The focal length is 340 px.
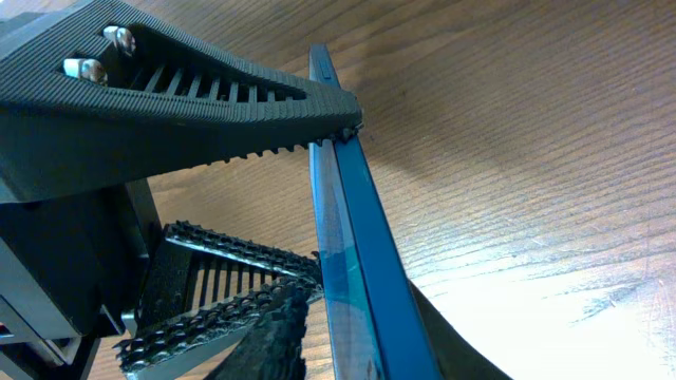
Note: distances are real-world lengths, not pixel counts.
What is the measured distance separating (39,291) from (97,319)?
39 millimetres

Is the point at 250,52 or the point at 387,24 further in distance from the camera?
the point at 250,52

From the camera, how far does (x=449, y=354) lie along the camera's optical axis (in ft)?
0.20

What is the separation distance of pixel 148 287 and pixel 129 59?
0.09 m

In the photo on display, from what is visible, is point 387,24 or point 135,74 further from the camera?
point 387,24

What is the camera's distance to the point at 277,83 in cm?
9.6

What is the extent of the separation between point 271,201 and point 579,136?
218 millimetres

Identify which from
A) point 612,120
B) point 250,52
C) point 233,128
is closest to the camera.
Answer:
point 233,128

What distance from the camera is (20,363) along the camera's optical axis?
0.10m

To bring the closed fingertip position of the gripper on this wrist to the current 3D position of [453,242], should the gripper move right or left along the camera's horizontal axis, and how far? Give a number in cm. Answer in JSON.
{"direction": "right", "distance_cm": 8.0}

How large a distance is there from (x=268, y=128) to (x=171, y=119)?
0.02 metres

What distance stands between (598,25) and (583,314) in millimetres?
171

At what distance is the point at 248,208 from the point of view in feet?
0.96

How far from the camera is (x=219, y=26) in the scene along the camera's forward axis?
1.010 feet

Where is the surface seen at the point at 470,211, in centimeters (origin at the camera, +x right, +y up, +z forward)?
(9.0, -1.5, 22.6)

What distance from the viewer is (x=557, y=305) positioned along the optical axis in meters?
0.20

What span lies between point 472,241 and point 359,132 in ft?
0.36

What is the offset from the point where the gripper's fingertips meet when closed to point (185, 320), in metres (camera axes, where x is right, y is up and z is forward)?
(-0.054, -0.013, 0.029)

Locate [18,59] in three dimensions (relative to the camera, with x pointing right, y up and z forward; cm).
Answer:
(-5.9, 2.4, 6.3)

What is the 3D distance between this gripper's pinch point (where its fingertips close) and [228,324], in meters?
0.05

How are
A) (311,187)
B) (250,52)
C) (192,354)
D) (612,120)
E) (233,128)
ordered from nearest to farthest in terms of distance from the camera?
(233,128)
(192,354)
(612,120)
(311,187)
(250,52)

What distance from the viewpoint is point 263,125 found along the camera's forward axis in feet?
0.26

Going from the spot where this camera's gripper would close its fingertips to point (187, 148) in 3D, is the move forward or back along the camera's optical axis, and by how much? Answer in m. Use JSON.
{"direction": "back", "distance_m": 0.021}

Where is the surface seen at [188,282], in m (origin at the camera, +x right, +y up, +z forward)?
(-0.060, -0.039, 0.140)

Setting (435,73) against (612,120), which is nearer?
(612,120)

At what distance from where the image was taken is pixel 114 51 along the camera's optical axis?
8.1 centimetres

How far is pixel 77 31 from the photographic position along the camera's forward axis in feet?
0.25
